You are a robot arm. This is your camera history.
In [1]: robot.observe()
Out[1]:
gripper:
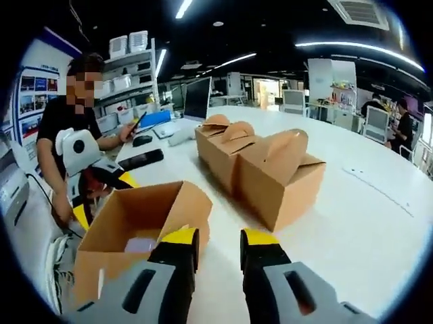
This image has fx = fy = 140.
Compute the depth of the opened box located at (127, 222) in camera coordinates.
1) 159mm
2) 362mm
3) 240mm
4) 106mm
1
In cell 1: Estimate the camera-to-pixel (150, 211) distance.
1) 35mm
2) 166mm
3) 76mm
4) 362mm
2
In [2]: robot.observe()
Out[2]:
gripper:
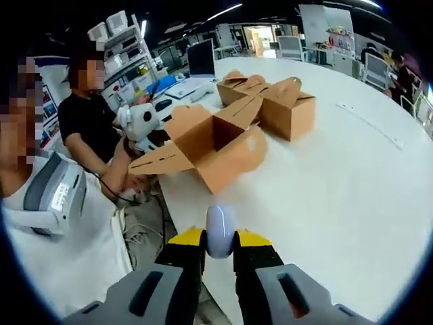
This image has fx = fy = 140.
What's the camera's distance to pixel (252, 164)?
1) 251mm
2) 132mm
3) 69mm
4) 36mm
1
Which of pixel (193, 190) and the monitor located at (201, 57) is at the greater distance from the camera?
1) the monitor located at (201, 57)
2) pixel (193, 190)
1
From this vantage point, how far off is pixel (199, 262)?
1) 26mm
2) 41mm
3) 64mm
3
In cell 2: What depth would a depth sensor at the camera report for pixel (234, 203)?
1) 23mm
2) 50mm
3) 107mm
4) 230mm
4
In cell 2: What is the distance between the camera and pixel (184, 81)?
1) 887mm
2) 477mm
1
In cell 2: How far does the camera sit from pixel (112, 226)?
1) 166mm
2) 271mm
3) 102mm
2
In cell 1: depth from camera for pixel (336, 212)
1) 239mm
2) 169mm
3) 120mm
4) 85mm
2
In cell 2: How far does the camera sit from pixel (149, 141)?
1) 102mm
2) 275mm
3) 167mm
2
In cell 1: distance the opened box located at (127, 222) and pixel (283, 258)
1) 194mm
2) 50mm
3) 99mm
1
